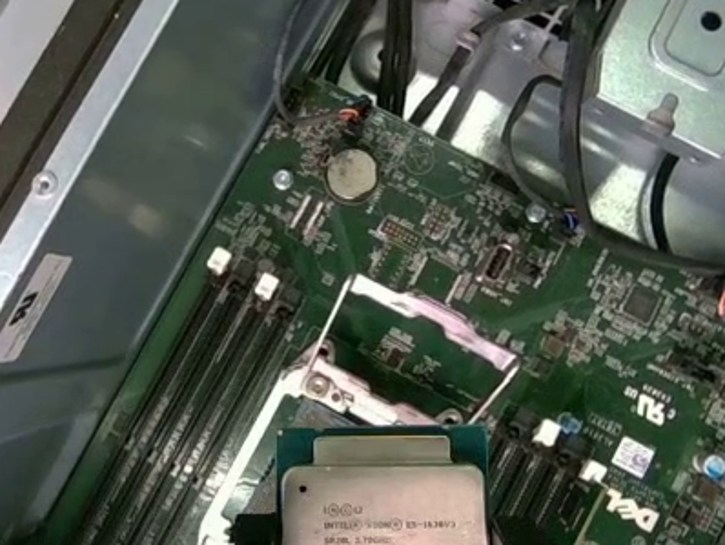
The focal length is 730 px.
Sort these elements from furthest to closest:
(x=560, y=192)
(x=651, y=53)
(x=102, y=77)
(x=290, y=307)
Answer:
1. (x=560, y=192)
2. (x=290, y=307)
3. (x=651, y=53)
4. (x=102, y=77)

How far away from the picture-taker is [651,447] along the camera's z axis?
0.281 m

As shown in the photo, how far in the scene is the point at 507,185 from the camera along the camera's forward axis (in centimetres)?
28.6

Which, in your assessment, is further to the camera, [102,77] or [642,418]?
[642,418]

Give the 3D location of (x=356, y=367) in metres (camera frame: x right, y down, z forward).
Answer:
(-0.003, 0.036, 0.282)

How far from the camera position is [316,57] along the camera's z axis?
302mm

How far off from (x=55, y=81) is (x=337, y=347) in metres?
0.168

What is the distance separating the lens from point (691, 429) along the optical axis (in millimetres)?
282

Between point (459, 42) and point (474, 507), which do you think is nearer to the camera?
point (474, 507)

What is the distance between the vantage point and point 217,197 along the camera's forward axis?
0.282 m

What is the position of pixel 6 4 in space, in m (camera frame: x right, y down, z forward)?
(-0.162, -0.122, 0.313)

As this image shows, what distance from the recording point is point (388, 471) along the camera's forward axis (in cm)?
15.4

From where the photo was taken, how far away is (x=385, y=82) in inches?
11.78

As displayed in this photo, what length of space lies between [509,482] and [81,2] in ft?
0.723

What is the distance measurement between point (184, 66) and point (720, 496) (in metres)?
0.247

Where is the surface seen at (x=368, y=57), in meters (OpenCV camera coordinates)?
(0.003, -0.092, 0.305)

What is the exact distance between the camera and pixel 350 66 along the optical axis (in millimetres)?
306

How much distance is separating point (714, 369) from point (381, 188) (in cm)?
14.5

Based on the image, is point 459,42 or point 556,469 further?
point 459,42

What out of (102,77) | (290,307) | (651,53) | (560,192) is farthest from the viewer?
(560,192)

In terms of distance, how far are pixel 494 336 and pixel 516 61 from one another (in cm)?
11.7

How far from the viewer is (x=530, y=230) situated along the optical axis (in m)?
0.286

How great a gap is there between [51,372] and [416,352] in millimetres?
134
